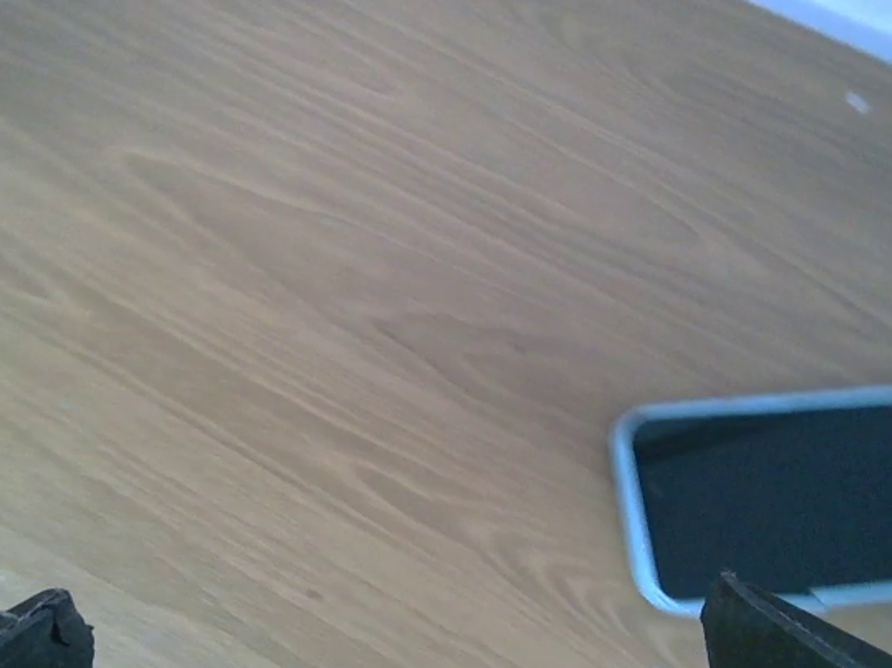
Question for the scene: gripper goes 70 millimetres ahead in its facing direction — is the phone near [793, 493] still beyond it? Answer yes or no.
Yes.
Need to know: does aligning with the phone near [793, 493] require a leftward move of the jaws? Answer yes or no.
No.
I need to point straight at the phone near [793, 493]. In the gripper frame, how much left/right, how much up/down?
Right 149 millimetres and down 66 millimetres.
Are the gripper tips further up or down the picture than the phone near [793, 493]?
Down.
